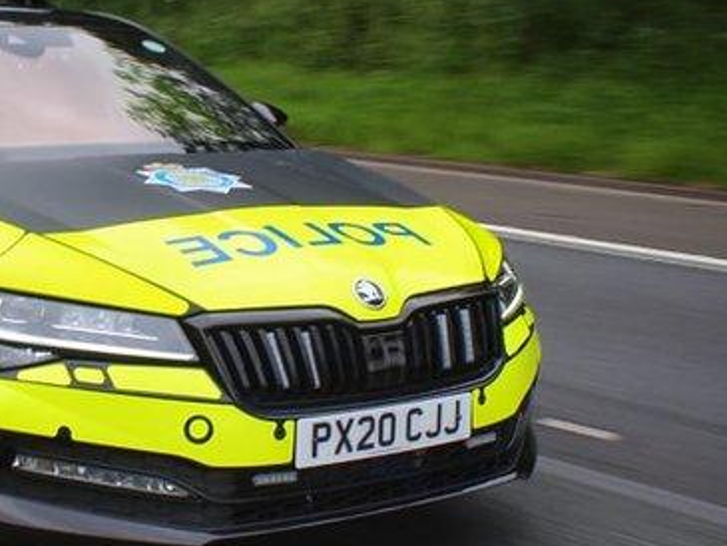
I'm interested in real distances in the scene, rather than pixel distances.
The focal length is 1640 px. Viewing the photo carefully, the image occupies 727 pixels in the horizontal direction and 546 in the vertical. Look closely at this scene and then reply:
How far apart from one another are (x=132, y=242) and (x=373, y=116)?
41.6 feet

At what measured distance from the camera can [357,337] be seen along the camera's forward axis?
384 centimetres

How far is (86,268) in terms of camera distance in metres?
3.77

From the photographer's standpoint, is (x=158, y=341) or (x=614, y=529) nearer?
(x=158, y=341)

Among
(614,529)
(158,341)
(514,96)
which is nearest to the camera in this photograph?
(158,341)

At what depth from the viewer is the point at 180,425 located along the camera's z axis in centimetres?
366

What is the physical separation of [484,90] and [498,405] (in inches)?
497

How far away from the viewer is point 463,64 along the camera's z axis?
58.9ft

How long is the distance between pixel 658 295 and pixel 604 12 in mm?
9338

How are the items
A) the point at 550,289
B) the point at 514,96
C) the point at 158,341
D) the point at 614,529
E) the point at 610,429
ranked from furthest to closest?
1. the point at 514,96
2. the point at 550,289
3. the point at 610,429
4. the point at 614,529
5. the point at 158,341

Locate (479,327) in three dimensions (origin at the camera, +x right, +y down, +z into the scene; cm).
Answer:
(28, 13, 416)

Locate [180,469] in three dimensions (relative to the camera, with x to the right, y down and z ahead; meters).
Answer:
(-0.41, 0.44, 3.69)

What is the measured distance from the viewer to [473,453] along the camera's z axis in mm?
4126

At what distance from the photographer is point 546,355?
6.82 m

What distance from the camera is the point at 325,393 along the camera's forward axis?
379 cm

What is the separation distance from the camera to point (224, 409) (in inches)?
145

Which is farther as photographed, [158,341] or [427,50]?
[427,50]

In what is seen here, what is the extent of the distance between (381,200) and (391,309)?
2.44ft

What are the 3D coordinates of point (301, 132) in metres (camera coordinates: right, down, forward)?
(-0.62, -1.41, 16.54)

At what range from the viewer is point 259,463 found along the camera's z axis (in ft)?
12.2

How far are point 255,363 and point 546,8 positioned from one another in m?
14.4

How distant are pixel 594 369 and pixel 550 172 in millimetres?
7327
